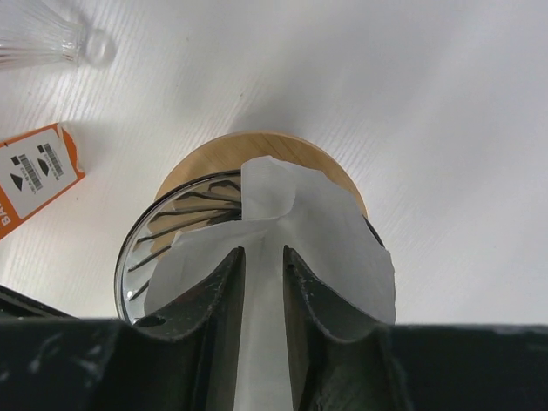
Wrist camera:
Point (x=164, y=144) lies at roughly 307 millimetres from the camera.
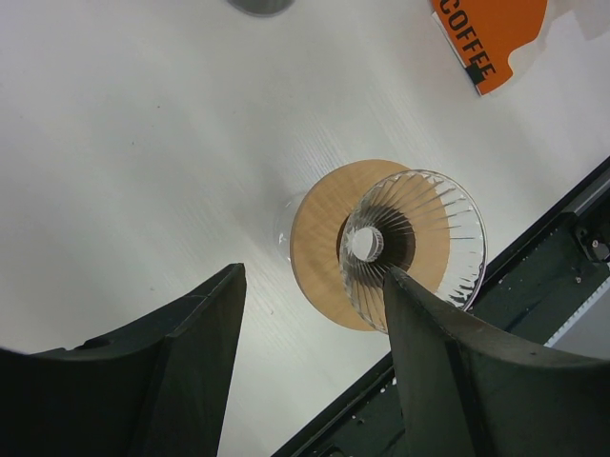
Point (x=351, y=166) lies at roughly 249 millimetres from the camera.
